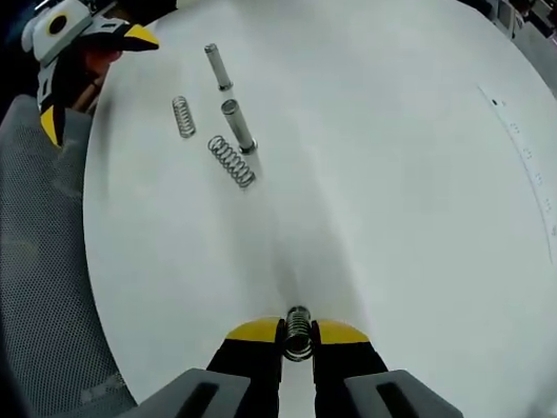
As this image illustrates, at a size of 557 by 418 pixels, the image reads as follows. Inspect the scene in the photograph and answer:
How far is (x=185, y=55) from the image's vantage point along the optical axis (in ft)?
0.795

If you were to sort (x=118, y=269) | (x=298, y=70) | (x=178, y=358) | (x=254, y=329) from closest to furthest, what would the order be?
(x=254, y=329) < (x=178, y=358) < (x=118, y=269) < (x=298, y=70)

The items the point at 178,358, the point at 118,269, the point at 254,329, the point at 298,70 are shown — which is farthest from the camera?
the point at 298,70

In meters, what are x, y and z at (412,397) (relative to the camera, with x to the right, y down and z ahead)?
(0.037, 0.053, 0.037)

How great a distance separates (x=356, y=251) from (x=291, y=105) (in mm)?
143

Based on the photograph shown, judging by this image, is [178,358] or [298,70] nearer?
[178,358]

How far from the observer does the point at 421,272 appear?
148mm

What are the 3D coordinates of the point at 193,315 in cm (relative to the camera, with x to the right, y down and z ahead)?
(-7.1, 8.5, 15.8)

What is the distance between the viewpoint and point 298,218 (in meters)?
0.169

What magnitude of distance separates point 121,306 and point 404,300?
0.259 meters

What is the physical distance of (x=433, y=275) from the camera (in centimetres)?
14.6

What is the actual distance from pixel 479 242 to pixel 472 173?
72 millimetres

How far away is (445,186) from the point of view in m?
0.163

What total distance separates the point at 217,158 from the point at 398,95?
0.643ft

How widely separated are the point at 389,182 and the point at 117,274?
0.880ft

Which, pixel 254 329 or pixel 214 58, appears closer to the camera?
pixel 254 329

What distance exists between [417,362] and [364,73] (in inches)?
11.55

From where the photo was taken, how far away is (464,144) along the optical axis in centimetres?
17.1

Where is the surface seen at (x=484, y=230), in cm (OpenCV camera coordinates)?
(20.1, 1.7, 14.8)

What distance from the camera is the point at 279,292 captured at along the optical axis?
0.157 m

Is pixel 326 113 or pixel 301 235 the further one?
pixel 326 113

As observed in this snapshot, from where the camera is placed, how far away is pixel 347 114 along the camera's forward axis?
0.189 meters

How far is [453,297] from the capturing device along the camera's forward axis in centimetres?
13.8
